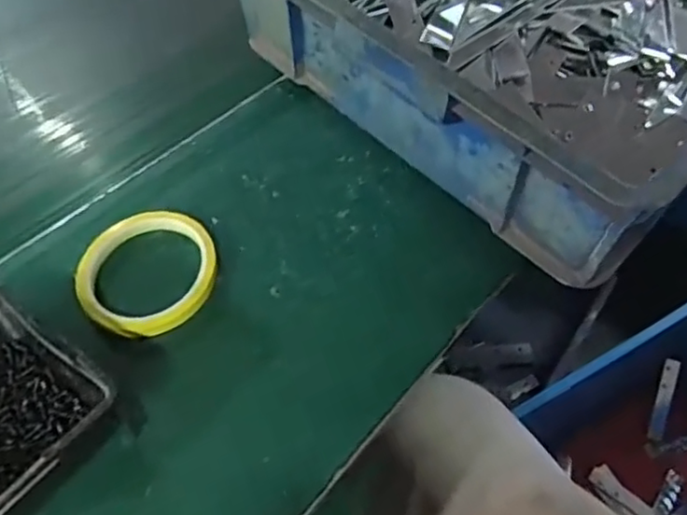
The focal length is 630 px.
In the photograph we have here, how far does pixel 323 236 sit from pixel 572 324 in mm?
854

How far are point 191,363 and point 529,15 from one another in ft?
1.380

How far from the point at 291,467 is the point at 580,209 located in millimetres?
245

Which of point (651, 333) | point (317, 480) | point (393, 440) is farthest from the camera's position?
point (651, 333)

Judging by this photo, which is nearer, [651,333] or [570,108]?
[570,108]

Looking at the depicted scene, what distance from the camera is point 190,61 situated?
683 mm

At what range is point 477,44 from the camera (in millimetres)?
525

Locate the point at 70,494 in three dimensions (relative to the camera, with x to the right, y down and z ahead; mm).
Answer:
(-156, 136, 413)

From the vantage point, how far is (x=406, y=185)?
533 mm

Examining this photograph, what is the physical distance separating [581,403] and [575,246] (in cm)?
96.0

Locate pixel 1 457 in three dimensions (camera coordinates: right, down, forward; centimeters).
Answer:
(-19.5, 11.3, 41.3)

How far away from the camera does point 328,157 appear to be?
1.803 feet

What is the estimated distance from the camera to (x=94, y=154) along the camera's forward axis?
0.578 m

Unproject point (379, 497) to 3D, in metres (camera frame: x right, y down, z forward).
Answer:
(0.039, 0.236, 0.665)

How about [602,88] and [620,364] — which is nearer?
[602,88]

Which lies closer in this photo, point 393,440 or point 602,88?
point 602,88

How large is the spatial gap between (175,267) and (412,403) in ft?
0.962

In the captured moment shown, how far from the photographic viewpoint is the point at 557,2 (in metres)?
0.549

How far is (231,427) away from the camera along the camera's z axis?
0.425 meters

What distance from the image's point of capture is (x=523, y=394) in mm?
1230

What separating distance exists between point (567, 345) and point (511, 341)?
10.9cm

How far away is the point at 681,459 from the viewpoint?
1164 mm

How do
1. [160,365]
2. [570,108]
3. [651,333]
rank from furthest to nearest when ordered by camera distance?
[651,333] → [570,108] → [160,365]
